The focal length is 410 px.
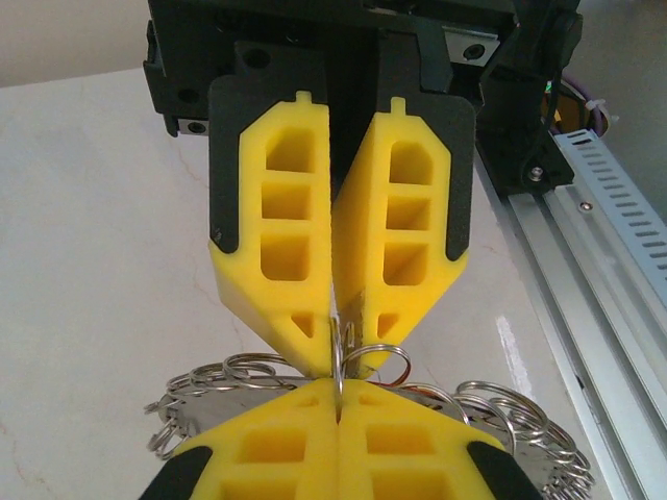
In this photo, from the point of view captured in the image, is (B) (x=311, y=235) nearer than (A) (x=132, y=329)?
Yes

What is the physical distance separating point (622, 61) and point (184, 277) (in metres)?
0.544

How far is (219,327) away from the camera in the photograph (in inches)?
12.63

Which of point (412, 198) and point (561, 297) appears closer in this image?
point (412, 198)

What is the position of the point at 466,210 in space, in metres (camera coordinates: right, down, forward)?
(0.032, -0.009, 0.098)

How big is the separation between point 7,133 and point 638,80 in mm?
776

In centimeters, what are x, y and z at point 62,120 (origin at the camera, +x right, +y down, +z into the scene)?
(-36.3, -17.2, 54.1)

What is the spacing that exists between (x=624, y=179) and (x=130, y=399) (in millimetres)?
448

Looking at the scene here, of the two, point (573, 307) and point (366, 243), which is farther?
point (573, 307)

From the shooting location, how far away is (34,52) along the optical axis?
2.081 feet

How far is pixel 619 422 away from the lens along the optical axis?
0.248m

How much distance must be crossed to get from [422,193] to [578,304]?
0.262 meters

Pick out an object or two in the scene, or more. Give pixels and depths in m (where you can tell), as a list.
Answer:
- aluminium rail (615, 208): 0.346 m
- keyring (251, 378)

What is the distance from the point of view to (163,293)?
13.69 inches

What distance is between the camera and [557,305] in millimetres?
299

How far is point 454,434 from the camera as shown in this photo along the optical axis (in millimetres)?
66

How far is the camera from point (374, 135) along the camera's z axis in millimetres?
94

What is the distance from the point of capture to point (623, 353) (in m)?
0.273
